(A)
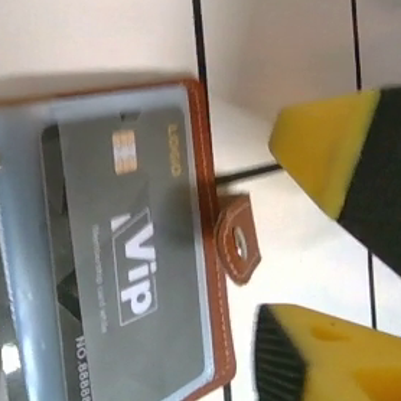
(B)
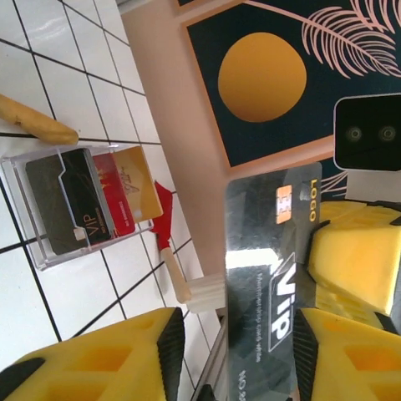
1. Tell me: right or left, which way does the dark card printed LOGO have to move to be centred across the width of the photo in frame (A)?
right
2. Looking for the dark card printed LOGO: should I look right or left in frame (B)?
right
